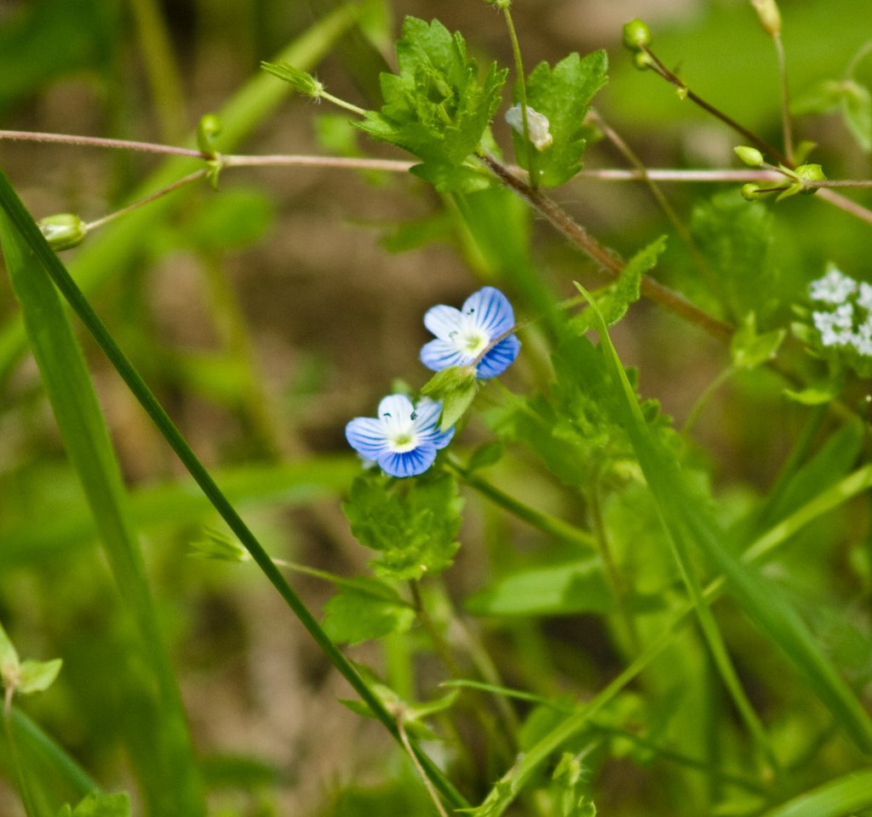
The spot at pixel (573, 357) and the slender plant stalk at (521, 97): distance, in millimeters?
25 mm

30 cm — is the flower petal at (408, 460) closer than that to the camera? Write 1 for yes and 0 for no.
1

